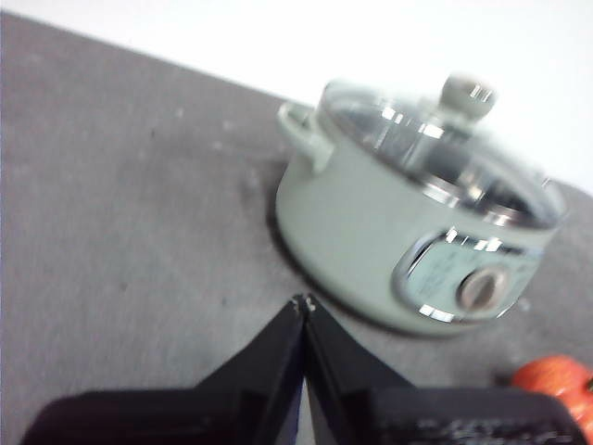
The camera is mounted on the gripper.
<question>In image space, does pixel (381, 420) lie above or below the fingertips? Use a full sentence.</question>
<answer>In the picture, pixel (381, 420) is below the fingertips.</answer>
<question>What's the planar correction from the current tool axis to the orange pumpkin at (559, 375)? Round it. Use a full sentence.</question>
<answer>The lateral and vertical move bringing the gripper in line with the orange pumpkin at (559, 375) is 20 centimetres right and 16 centimetres down.</answer>
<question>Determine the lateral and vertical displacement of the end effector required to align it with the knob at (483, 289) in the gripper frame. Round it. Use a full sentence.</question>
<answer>To center the knob at (483, 289) on the tool axis, the gripper moves 13 centimetres right and 8 centimetres down.</answer>
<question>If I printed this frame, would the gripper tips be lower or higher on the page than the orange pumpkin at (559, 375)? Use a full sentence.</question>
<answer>In the frame, the gripper tips appear higher than the orange pumpkin at (559, 375).</answer>
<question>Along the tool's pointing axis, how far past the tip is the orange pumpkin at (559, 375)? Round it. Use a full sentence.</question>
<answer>The approach-axis offset between the TCP and the orange pumpkin at (559, 375) is 15 centimetres.</answer>
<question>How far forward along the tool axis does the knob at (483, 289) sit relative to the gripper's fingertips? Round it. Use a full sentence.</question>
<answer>For the fingertips to be even with the knob at (483, 289), the arm must advance 16 centimetres.</answer>
